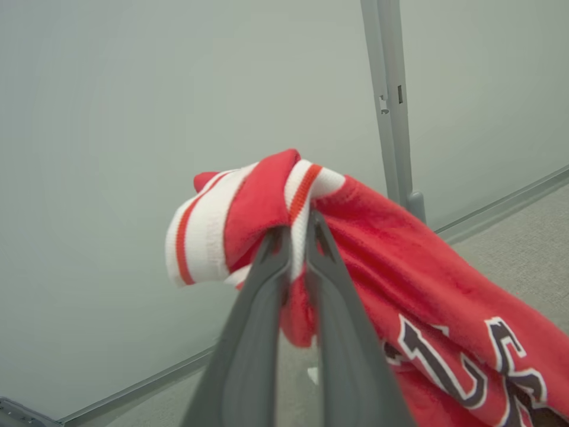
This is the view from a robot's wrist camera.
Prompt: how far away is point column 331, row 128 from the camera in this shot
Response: 499 mm

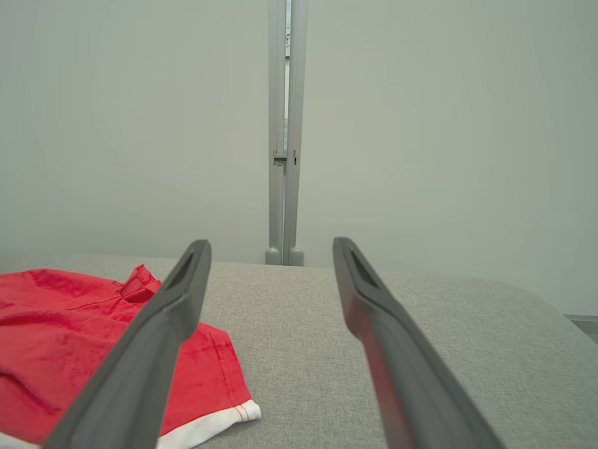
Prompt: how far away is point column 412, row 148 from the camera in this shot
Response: 689 mm

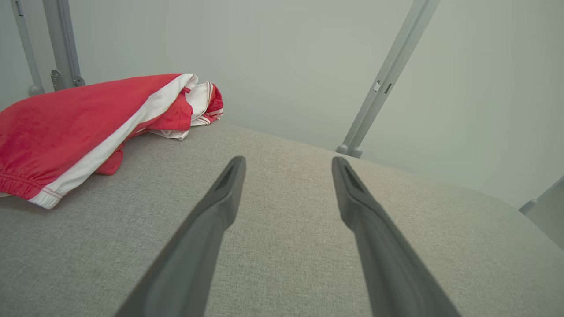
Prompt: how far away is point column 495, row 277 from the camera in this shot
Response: 306 mm

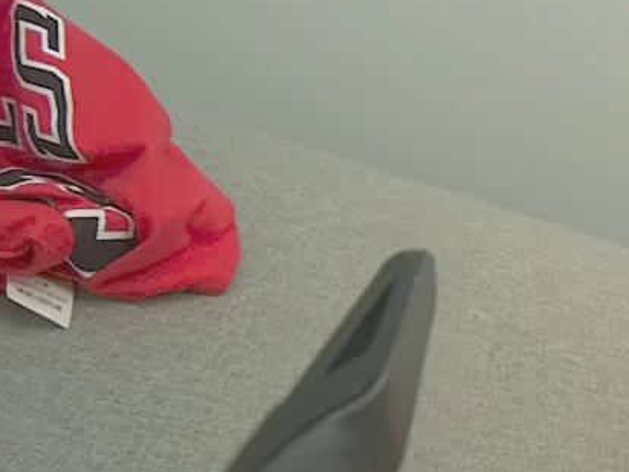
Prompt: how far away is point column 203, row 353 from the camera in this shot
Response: 307 mm

